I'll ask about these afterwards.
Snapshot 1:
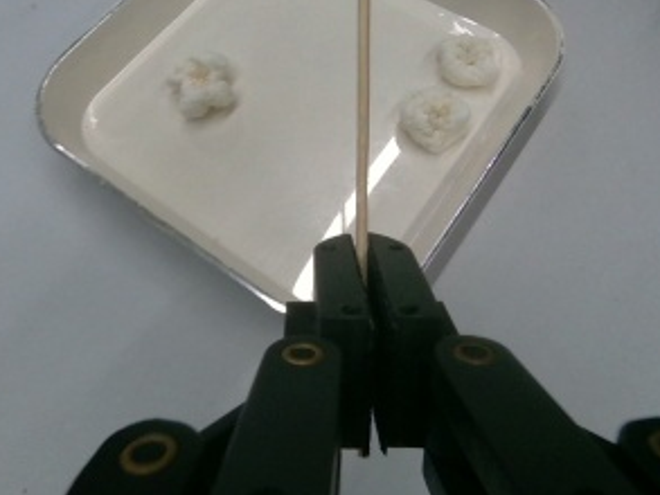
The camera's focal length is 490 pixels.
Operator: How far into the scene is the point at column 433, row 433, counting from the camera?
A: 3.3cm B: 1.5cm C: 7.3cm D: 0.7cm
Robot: C
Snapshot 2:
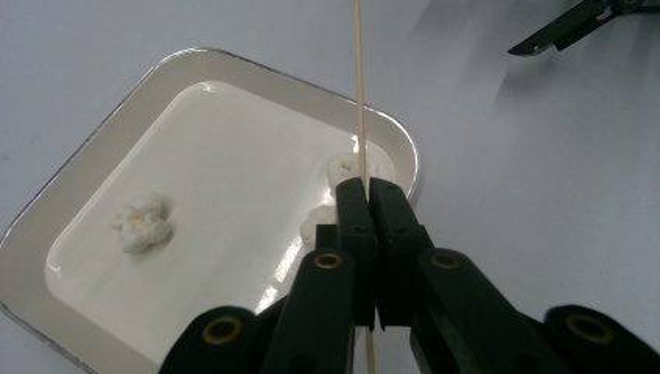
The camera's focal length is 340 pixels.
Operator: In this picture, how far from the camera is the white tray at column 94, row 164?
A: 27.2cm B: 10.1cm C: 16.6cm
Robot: C
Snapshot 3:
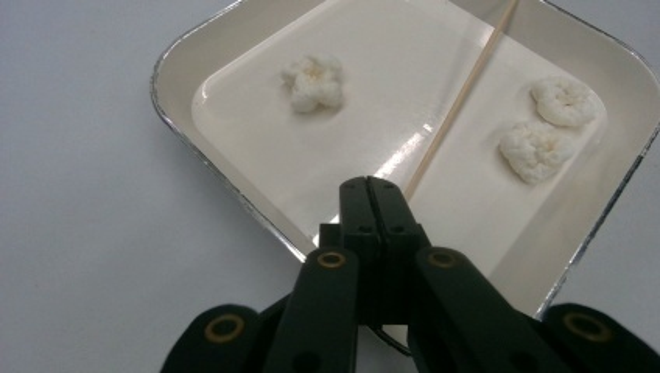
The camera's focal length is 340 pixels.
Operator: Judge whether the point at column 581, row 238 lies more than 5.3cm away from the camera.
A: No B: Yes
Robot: B
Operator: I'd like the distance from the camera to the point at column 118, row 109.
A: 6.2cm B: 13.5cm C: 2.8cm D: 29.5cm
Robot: B
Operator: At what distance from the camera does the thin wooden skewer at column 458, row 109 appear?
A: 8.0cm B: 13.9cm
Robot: B
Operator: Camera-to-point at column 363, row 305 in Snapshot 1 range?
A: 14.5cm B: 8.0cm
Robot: B
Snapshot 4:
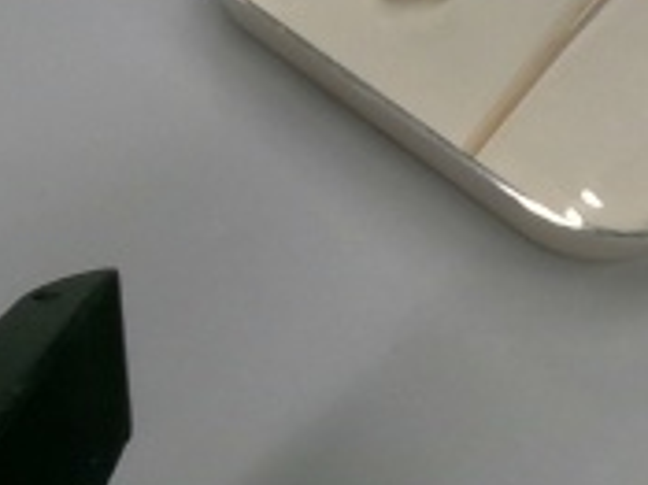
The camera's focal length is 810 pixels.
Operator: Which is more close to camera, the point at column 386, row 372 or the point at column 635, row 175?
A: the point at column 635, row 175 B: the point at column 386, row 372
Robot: B
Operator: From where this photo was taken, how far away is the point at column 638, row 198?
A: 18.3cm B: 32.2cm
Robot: A
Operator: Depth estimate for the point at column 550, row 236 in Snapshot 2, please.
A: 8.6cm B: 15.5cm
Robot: B
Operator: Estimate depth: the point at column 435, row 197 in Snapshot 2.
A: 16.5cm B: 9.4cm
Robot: A
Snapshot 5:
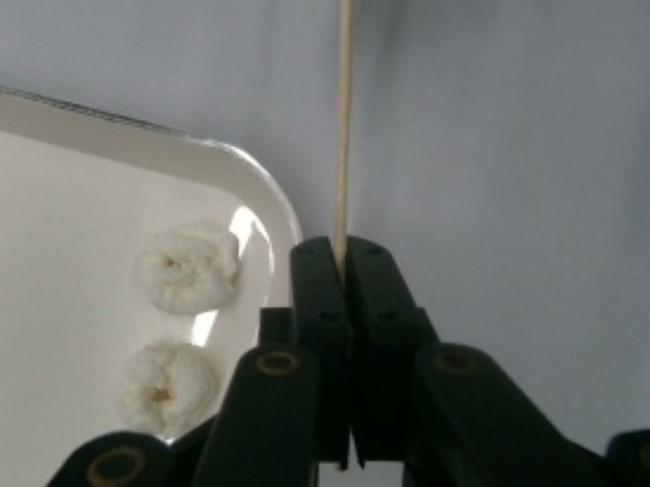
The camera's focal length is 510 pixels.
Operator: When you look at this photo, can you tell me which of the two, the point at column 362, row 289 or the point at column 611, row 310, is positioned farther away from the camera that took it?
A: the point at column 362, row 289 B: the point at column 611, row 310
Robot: B
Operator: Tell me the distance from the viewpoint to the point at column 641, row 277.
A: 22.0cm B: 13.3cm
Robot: B
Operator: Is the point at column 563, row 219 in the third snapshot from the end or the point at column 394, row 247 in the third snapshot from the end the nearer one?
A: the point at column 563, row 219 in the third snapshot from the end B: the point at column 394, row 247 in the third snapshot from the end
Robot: B
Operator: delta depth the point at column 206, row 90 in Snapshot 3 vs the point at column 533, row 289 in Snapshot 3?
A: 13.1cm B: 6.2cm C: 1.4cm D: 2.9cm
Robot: D
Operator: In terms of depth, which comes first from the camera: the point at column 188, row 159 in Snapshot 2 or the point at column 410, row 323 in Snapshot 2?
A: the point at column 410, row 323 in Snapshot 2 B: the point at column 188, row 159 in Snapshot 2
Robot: A
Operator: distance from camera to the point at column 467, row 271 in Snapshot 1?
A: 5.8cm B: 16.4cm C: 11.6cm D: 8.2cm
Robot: B
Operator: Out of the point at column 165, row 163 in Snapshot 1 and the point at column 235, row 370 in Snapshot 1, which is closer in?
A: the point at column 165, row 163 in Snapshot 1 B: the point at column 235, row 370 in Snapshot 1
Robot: B
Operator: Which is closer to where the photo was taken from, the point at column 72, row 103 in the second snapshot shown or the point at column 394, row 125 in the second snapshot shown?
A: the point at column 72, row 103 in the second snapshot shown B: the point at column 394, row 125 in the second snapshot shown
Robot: B
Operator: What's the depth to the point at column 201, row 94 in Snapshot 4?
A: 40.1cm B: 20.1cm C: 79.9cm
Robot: B
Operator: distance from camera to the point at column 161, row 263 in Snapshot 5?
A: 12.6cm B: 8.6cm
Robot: A
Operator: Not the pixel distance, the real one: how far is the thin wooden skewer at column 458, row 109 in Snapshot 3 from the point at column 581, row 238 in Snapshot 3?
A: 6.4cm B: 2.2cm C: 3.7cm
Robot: A
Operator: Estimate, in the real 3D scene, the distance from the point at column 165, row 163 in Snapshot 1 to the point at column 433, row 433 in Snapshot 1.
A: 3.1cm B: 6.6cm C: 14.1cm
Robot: C
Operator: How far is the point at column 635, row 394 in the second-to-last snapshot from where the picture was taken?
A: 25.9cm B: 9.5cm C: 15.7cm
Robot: C
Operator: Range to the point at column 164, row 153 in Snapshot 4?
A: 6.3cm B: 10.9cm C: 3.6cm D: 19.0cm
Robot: D
